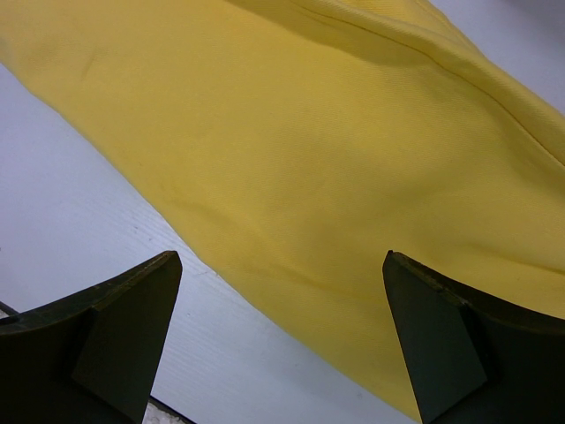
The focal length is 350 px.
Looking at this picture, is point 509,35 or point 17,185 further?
point 17,185

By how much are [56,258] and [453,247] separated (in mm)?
323

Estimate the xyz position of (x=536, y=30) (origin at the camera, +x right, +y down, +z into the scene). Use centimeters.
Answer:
(18.6, -13.0, 24.9)

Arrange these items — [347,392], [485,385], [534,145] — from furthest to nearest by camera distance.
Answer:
[347,392] → [534,145] → [485,385]

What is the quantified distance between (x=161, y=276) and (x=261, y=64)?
0.197 m

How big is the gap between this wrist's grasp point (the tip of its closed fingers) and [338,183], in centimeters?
12.7

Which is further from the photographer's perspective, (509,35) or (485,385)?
(509,35)

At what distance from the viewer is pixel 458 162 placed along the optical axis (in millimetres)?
250

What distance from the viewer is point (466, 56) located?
0.770 ft

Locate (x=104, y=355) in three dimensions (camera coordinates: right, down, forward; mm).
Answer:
(-44, 37, 87)

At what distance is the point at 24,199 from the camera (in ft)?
0.986

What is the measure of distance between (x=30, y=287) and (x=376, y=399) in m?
0.307

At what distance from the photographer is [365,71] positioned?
251 mm

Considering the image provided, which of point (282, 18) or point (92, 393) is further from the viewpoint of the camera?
point (282, 18)

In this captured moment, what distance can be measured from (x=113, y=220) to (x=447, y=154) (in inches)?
10.57

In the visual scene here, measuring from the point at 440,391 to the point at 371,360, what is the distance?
18.5cm

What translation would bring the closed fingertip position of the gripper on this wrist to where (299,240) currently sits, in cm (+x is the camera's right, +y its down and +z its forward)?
(1.5, 0.2, 11.6)

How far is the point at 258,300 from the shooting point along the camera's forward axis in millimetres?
274

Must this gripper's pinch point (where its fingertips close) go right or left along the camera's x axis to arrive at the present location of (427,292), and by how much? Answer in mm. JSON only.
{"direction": "right", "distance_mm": 44}

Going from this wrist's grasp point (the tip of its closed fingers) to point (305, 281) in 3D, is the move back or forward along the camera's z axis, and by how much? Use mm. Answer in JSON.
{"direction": "forward", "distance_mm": 116}

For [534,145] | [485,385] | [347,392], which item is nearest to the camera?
[485,385]

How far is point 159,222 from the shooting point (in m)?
0.286

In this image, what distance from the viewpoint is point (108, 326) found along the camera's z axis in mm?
89

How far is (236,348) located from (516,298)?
0.215m

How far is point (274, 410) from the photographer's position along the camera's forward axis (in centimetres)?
27.8

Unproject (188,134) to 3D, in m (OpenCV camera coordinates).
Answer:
(-0.072, -0.060, 0.277)

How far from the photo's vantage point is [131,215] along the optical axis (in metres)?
0.289
